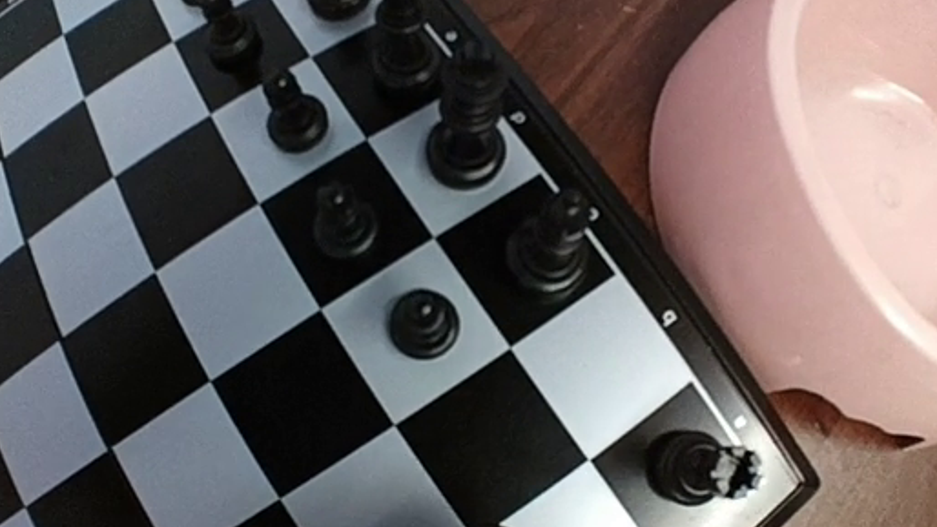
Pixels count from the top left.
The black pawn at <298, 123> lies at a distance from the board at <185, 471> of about nine centimetres.
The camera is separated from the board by twelve centimetres.
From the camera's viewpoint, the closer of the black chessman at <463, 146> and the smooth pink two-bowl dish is the black chessman.
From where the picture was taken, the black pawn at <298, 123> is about fourteen centimetres away.
